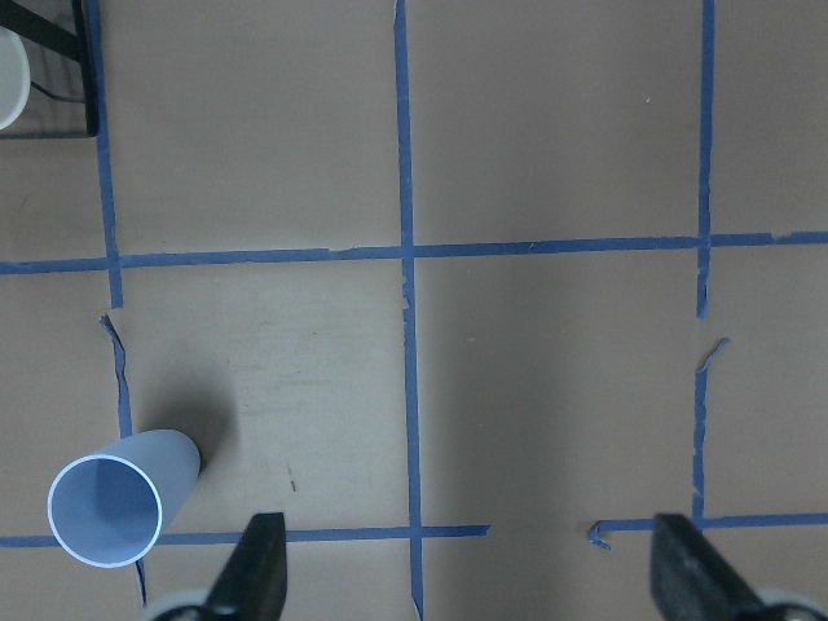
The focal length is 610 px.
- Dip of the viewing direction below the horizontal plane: 83 deg
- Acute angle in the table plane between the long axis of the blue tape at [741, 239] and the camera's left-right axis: 0 deg
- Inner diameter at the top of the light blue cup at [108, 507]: 7.6 cm
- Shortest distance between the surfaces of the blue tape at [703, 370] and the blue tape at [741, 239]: 7.4 cm
